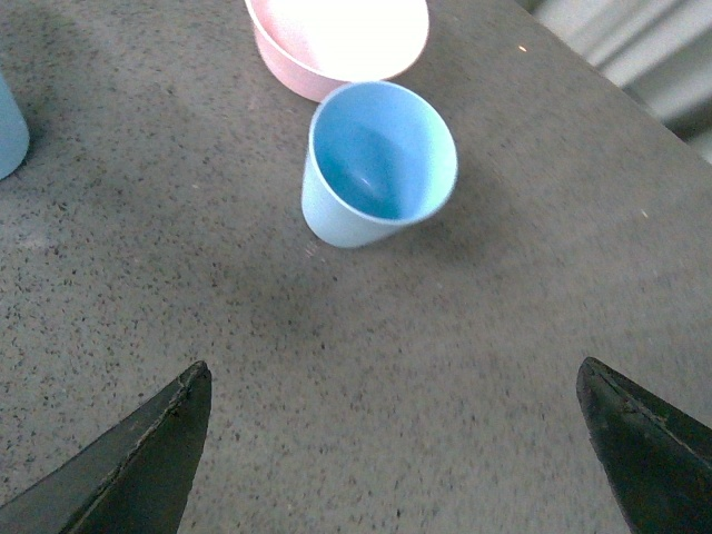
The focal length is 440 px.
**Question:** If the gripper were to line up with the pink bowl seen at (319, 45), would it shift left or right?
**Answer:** left

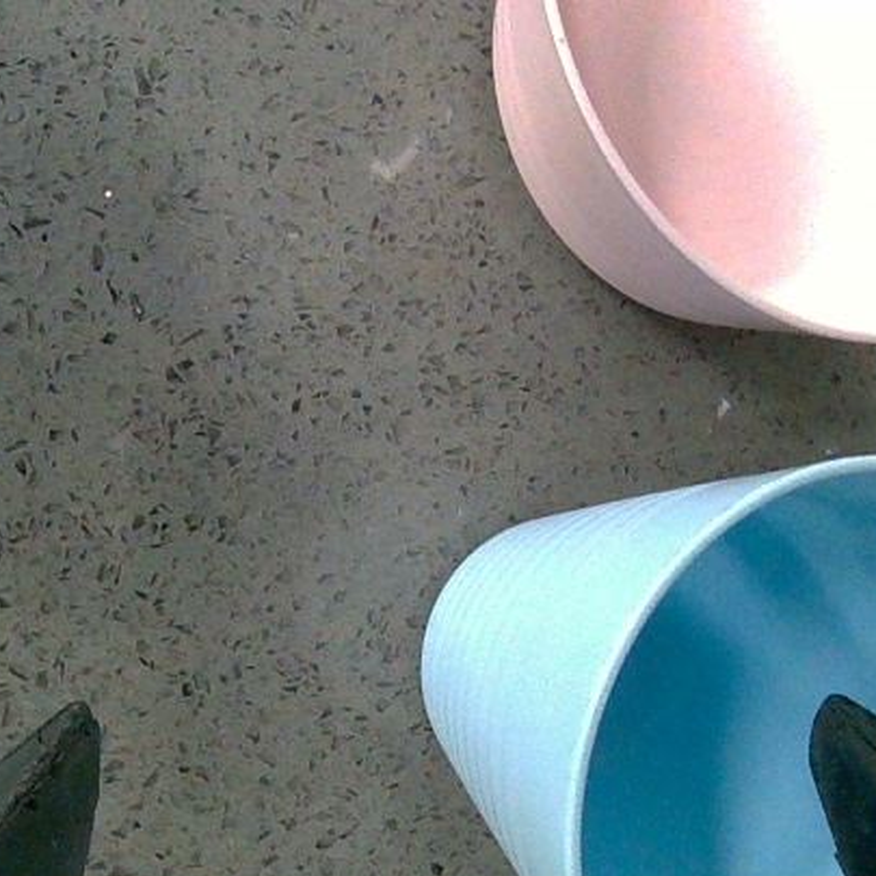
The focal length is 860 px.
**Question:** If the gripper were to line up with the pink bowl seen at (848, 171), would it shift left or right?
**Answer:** right

